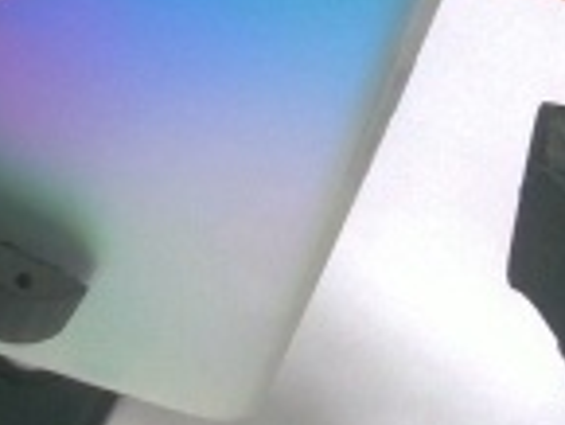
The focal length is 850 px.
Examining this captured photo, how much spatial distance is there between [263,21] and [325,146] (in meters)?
0.024

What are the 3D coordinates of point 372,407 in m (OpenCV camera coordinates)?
(0.027, 0.062, 0.295)

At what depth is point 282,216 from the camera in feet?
0.457

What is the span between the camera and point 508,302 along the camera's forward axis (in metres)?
0.322

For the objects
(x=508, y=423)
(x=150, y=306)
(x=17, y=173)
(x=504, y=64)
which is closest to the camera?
(x=17, y=173)

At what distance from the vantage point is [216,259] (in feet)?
0.489

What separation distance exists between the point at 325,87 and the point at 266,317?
0.184 feet

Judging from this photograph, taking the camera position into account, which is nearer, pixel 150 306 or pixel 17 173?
pixel 17 173

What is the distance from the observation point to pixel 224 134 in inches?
4.99

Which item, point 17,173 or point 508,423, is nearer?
point 17,173

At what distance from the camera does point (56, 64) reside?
0.392ft

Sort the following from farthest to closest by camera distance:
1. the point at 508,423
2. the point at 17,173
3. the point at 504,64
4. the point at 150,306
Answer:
1. the point at 504,64
2. the point at 508,423
3. the point at 150,306
4. the point at 17,173

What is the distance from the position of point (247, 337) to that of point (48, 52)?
71 mm

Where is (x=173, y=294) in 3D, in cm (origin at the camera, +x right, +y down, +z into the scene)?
(-2.0, 1.5, 15.8)

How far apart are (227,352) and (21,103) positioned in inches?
2.73

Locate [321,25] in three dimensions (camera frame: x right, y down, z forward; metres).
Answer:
(0.005, -0.024, 0.111)

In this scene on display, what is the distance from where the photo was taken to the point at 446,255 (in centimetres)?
33.4

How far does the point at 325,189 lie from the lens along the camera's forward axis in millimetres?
134

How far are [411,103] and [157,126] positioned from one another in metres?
0.273

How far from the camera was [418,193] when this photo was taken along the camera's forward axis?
1.161 ft

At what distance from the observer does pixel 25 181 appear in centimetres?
14.0

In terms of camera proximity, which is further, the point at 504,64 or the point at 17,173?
the point at 504,64
